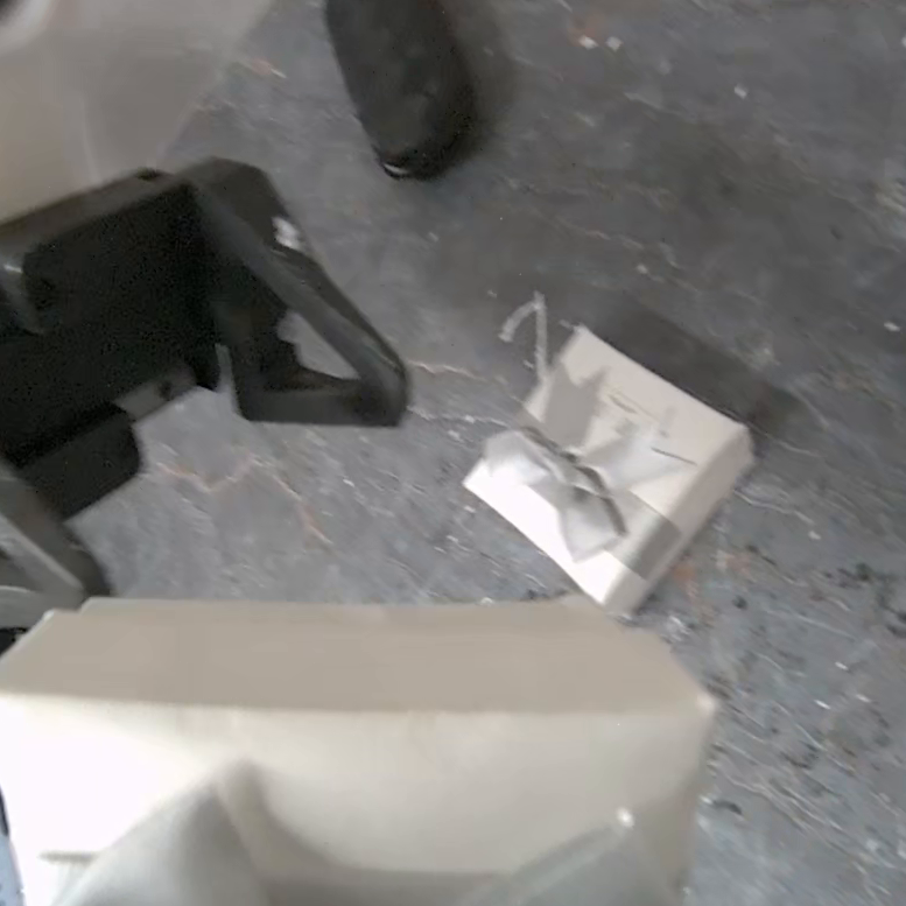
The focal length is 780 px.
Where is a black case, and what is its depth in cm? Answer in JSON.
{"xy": [399, 60], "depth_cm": 40.4}
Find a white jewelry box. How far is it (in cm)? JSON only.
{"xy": [344, 723], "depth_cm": 7.6}
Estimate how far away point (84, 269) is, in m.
0.193
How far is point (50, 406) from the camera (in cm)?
20.6
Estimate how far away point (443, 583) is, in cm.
34.9
